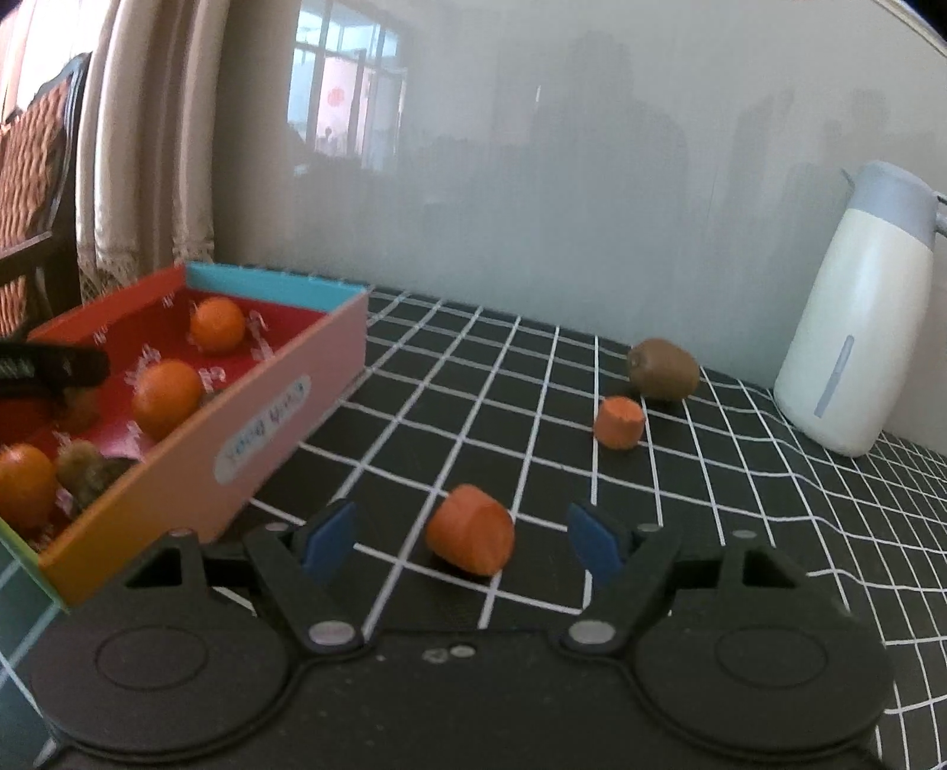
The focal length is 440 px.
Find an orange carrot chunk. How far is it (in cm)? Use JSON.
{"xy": [470, 538], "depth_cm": 15.8}
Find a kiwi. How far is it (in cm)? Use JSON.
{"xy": [662, 368], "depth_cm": 30.0}
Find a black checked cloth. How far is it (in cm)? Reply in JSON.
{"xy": [742, 500], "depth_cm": 23.1}
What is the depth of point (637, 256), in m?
0.400
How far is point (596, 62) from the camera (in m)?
0.321
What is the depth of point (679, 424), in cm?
29.9
